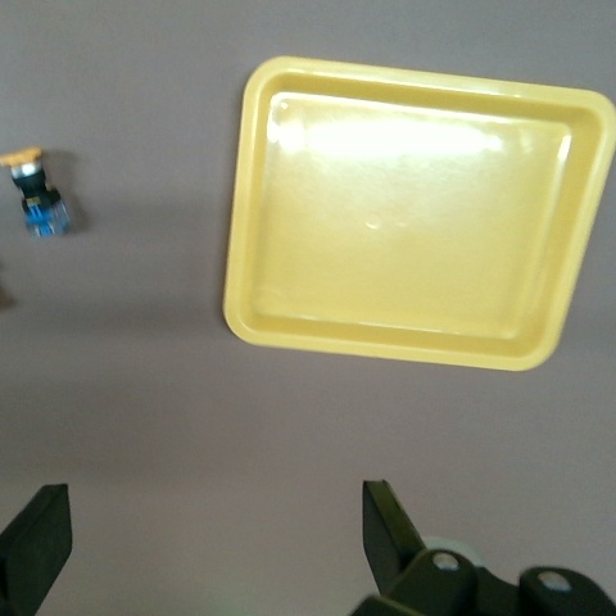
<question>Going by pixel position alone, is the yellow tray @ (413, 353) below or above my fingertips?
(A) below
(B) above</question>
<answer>(B) above</answer>
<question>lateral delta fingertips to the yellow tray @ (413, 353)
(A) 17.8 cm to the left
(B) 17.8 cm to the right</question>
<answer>(B) 17.8 cm to the right</answer>
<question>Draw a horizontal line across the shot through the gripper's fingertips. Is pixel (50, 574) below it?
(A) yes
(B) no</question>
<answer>(A) yes</answer>
